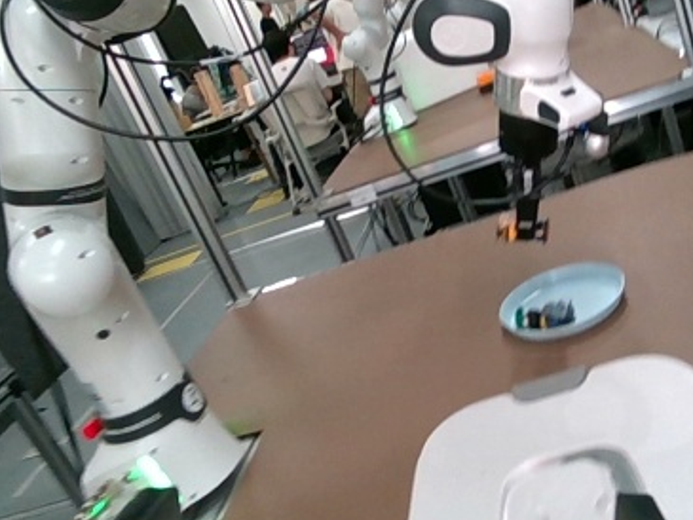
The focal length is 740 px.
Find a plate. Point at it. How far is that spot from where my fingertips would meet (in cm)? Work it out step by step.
Where the fingertips would meet: at (404, 508), depth ≈ 16.4 cm
Plate: at (593, 285), depth ≈ 107.4 cm
Ahead = object depth - fingertip depth = 107.4 - 16.4 = 91.0 cm
Right of the fingertips ≈ 21.5 cm
Down from the fingertips ≈ 0.6 cm
Straight-line distance = √(ahead² + right² + down²) = √(91.0² + 21.5² + 0.6²) = 93.5 cm
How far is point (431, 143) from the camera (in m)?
2.452
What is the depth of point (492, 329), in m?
1.089
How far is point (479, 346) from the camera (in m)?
1.060
